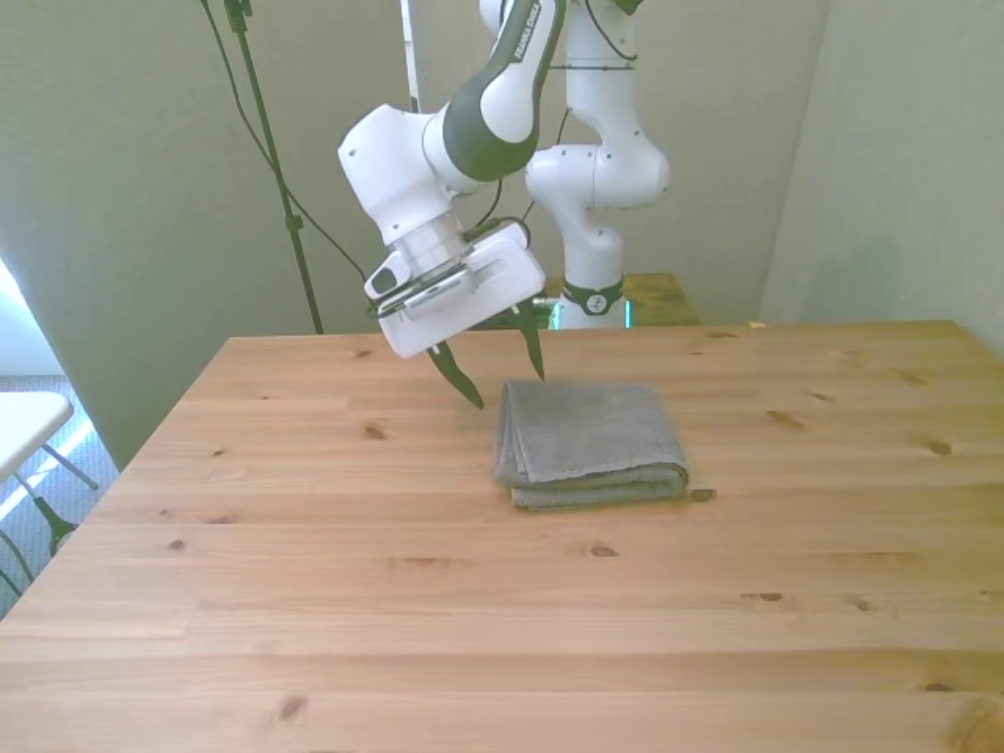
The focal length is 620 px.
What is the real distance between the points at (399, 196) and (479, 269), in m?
0.117
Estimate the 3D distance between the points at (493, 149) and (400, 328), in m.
0.234
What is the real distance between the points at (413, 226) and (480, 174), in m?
0.090
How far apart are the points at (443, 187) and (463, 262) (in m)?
0.090
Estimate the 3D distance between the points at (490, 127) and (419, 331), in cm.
24.4
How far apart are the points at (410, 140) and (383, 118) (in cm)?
3.5
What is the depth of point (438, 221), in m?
0.669
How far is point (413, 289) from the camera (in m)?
0.704
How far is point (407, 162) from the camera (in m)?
0.651
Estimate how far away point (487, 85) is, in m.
0.611
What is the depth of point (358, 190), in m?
0.663
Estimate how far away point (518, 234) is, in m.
0.691
